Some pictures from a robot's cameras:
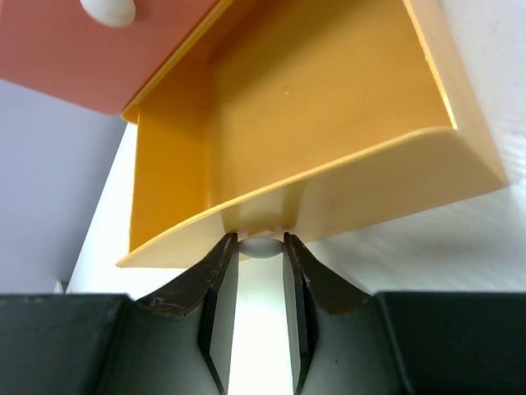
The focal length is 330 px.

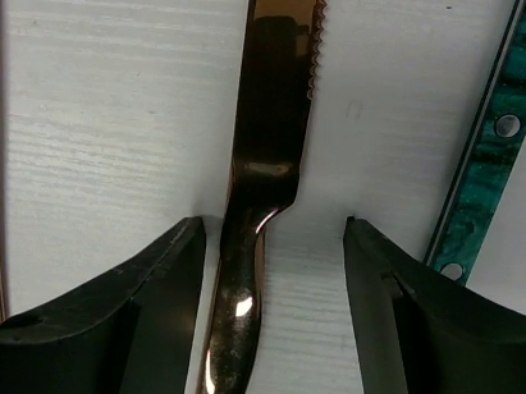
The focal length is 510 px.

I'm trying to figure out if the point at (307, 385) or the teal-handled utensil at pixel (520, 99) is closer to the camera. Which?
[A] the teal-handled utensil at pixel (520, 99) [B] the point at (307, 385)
A
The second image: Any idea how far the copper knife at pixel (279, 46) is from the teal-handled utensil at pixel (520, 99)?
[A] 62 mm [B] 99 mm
A
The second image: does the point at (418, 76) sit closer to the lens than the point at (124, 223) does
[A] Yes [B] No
A
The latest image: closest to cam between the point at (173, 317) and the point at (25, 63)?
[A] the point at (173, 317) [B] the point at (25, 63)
A
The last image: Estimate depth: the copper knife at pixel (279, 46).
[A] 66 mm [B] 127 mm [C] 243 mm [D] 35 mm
B
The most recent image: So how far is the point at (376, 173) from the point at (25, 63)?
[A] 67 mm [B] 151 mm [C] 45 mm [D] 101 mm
D
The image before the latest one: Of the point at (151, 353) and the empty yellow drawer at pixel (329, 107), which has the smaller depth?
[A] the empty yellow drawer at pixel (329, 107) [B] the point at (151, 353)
B
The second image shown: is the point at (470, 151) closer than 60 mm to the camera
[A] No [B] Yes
A
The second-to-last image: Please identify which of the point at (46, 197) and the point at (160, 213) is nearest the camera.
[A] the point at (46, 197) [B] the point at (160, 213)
B
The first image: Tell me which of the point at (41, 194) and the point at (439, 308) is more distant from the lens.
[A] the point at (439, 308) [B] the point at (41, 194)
B
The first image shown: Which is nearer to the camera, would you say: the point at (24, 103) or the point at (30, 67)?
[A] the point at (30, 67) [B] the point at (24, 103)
A
